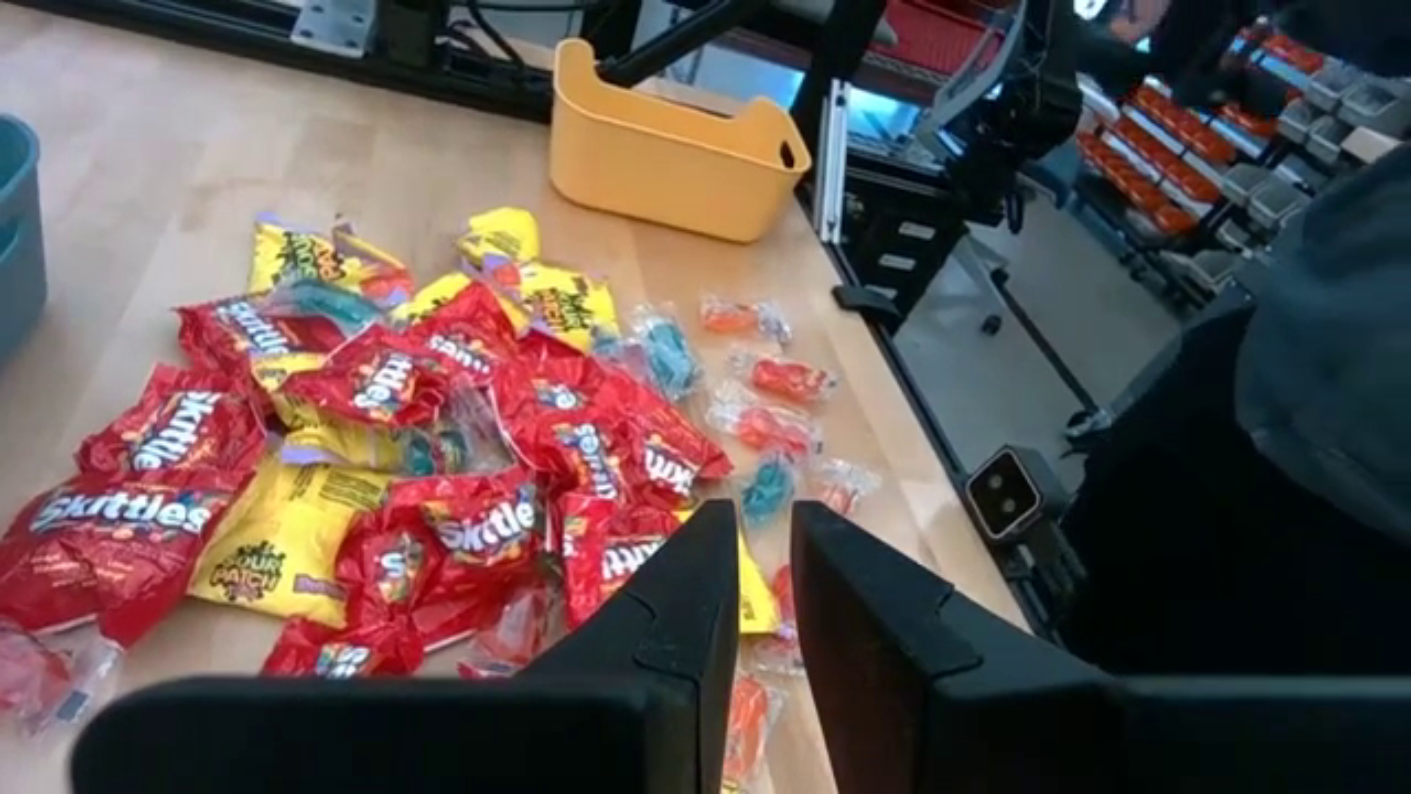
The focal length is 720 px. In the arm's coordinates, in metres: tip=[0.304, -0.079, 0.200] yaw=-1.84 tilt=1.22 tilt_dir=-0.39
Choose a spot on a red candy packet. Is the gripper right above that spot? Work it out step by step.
Red candy packet: pixel (188, 428)
Going straight down, the gripper lands: below the image
Error right in the image ≈ -0.180 m
Error up in the image ≈ 0.144 m
Image right, in the arm's axes = (cos(yaw), sin(yaw)) = (cos(-1.84), sin(-1.84)) = (-0.266, -0.964)
Image up, in the arm's axes = (-sin(yaw), cos(yaw)) = (0.964, -0.266)
Move = error right × image right + error up × image up = -0.180 × (-0.266, -0.964) + 0.144 × (0.964, -0.266) = (0.187, 0.135) m
Target = tip + move = (0.304, -0.079) + (0.187, 0.135) = (0.491, 0.056) m
Distance to move = √(0.187² + 0.135²) = 0.231 m
Lined up (within 0.02 m)? 0.231 ≥ 0.02, so no
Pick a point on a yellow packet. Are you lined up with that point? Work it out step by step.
Yellow packet: pixel (267, 563)
Going straight down, the gripper lands: below the image
Error right in the image ≈ -0.128 m
Error up in the image ≈ 0.096 m
Image right, in the arm's axes = (cos(yaw), sin(yaw)) = (cos(-1.84), sin(-1.84)) = (-0.266, -0.964)
Image up, in the arm's axes = (-sin(yaw), cos(yaw)) = (0.964, -0.266)
Move = error right × image right + error up × image up = -0.128 × (-0.266, -0.964) + 0.096 × (0.964, -0.266) = (0.127, 0.098) m
Target = tip + move = (0.304, -0.079) + (0.127, 0.098) = (0.431, 0.019) m
Distance to move = √(0.127² + 0.098²) = 0.160 m
Lined up (within 0.02 m)? 0.160 ≥ 0.02, so no
